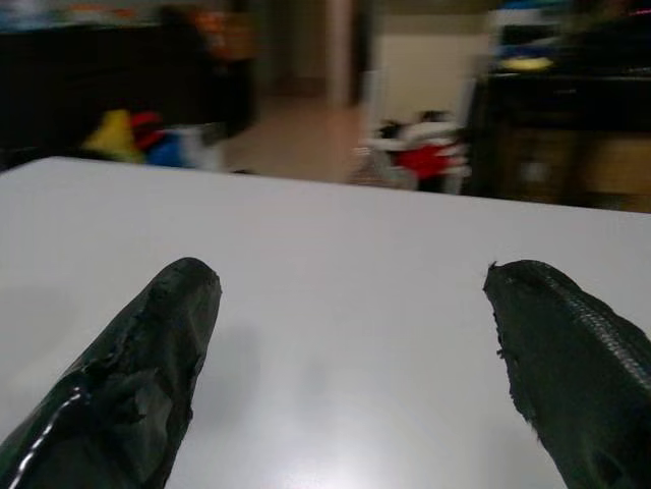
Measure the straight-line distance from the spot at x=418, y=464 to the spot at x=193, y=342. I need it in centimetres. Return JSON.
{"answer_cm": 18.3}
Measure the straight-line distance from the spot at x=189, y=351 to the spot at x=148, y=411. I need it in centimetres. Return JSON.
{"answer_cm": 1.7}
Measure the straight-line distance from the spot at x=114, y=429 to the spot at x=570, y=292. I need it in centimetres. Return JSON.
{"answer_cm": 7.9}
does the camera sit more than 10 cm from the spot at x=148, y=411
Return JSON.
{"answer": false}
